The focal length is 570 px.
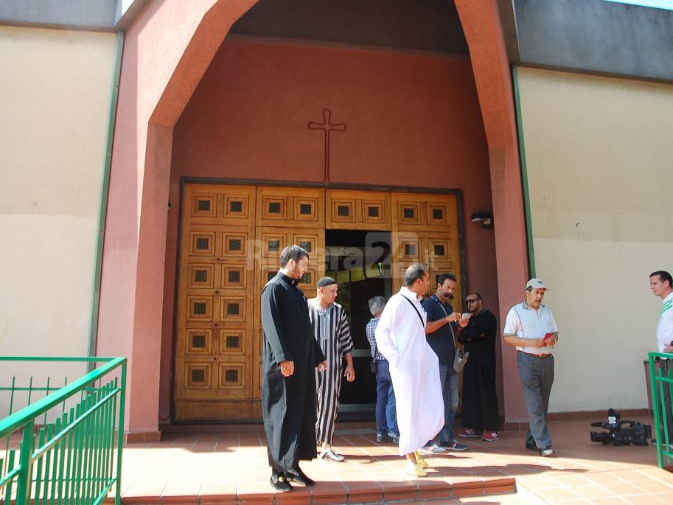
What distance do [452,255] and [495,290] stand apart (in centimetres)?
73

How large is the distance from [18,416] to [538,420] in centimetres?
407

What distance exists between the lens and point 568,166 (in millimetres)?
7536

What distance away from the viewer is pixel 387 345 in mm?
4198

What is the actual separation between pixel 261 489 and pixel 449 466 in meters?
1.54

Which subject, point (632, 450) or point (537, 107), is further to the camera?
point (537, 107)

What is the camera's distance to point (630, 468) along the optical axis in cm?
433

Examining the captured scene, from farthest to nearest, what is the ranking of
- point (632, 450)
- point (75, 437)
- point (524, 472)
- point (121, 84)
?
point (121, 84), point (632, 450), point (524, 472), point (75, 437)

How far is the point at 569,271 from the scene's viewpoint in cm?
722

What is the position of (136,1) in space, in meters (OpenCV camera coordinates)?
(-2.22, -2.78, 6.35)

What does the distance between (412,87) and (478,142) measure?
1181 mm

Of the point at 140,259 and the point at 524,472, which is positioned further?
the point at 140,259

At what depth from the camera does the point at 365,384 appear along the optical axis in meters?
8.77

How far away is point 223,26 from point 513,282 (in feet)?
13.9

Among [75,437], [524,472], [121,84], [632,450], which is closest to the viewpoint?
[75,437]

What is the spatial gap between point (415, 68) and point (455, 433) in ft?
15.8

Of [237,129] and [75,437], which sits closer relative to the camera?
[75,437]

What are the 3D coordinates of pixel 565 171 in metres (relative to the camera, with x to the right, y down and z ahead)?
(3.03, -1.07, 7.50)

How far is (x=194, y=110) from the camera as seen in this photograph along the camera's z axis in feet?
23.5

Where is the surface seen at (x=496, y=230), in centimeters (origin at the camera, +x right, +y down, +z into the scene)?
(195, -27, 693)

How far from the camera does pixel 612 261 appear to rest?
737 cm

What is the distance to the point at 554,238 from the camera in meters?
7.26

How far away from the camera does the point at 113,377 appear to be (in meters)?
5.74
